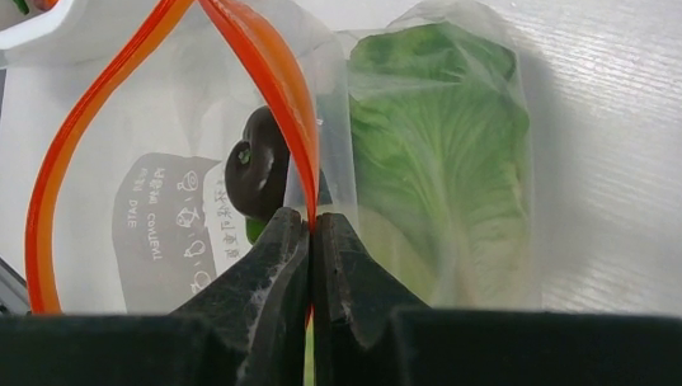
What's the range from the camera to point [478, 88]?
=> The distance from the camera to point [478, 88] is 29.1cm.
I'd like the distance from the camera to point [365, 10].
=> The camera is separated from point [365, 10] by 36.9cm.
Point [74, 36]: how much farther than point [555, 131]?
=> Along the optical axis, point [74, 36] is offset behind point [555, 131] by 5.6cm.
